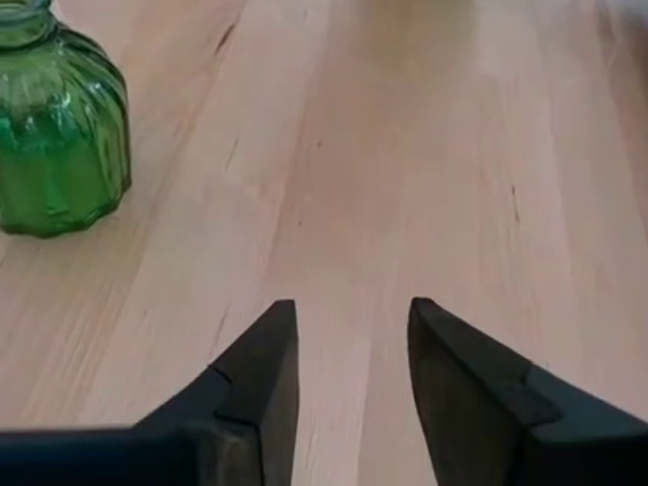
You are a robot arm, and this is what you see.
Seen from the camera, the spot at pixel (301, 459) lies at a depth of 171 millimetres.
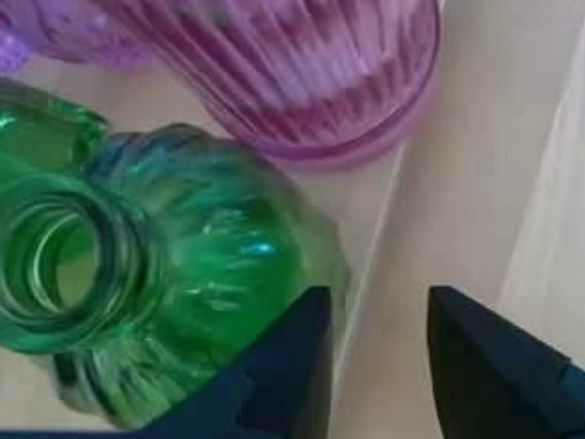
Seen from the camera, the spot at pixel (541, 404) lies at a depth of 63 millimetres.
